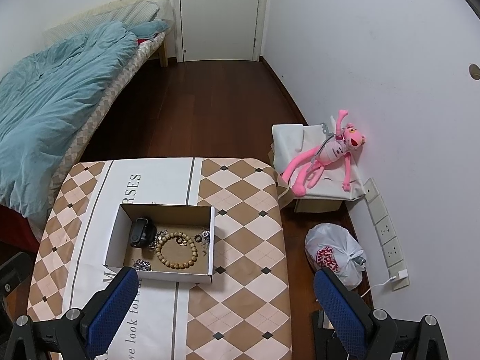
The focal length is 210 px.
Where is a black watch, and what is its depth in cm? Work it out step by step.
Location: (140, 234)
Edge pixels: (140, 248), (146, 217)
Apparent size = √((146 − 140)² + (248 − 217)²) = 32 px
Actual size ≈ 5.6 cm
Distance = focal length × actual size / apparent size = 210 × 5.6 / 32 = 36.8 cm
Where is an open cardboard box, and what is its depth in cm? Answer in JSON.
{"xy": [117, 229], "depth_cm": 34.3}
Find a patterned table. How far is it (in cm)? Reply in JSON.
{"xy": [244, 249], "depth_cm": 39.4}
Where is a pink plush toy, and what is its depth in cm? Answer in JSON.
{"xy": [326, 154], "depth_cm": 80.2}
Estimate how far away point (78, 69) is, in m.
0.658
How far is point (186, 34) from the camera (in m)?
1.639
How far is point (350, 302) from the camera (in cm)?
7.3
